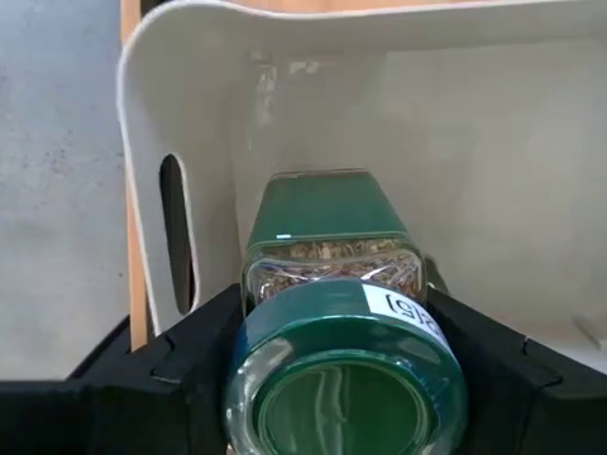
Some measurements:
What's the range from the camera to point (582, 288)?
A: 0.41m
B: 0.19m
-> B
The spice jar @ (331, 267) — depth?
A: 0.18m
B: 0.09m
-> B
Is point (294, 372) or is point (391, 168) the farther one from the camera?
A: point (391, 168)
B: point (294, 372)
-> A
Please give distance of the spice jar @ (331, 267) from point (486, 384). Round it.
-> 0.04m
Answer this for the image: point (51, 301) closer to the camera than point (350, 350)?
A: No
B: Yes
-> A
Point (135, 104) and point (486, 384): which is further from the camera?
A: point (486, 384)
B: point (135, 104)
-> B
